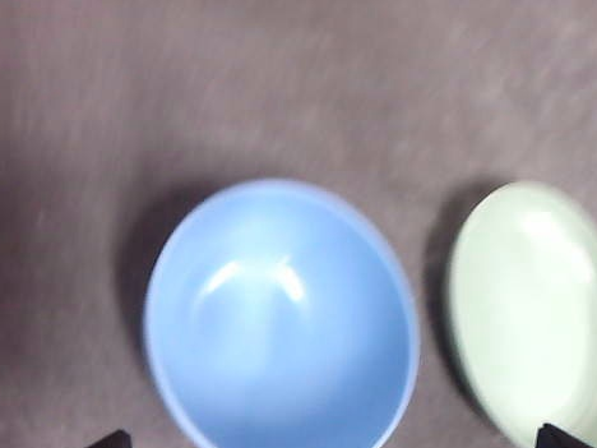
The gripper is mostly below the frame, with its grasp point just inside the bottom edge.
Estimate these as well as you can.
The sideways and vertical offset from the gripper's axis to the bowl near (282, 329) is 3.0 cm to the left and 5.2 cm down.
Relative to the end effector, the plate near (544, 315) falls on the right.
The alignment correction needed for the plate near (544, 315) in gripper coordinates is 15.7 cm to the right and 9.1 cm down.
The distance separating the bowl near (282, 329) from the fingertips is 19.4 cm.
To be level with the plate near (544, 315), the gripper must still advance 30.5 cm.
